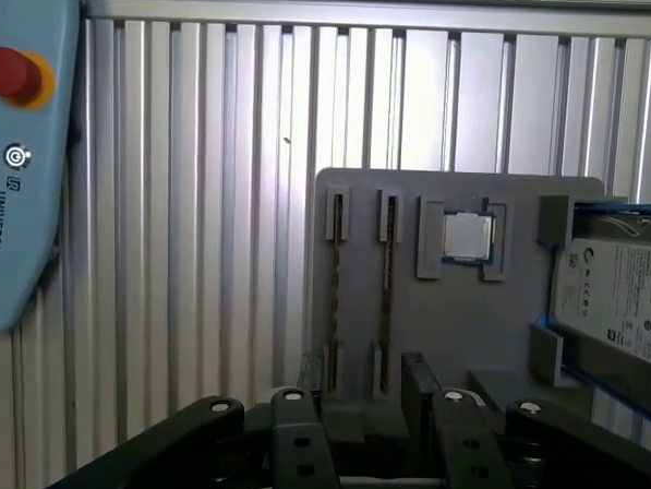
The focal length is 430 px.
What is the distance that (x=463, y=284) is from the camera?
0.31 meters

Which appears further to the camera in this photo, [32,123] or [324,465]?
[32,123]

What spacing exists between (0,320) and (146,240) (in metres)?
0.11

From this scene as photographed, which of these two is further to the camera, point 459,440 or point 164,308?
point 164,308

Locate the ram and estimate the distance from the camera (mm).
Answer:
[336, 287], 308 mm

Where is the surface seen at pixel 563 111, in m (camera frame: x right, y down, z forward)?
(0.171, -0.095, 0.305)

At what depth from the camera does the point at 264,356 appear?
323 mm

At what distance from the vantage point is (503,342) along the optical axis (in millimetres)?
312

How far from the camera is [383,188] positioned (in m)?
0.30

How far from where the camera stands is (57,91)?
27.9 cm

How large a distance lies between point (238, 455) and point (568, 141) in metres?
0.31

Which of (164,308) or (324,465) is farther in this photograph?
(164,308)

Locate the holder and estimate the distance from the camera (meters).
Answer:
[463, 341], 0.312 meters

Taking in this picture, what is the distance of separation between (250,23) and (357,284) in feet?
0.66

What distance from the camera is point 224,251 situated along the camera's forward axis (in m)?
0.32

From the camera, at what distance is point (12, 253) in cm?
28.8

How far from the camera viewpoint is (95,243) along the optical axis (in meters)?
0.32

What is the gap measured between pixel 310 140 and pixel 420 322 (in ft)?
0.51

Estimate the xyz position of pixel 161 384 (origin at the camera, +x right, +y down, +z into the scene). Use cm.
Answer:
(-12.4, 10.6, 32.6)
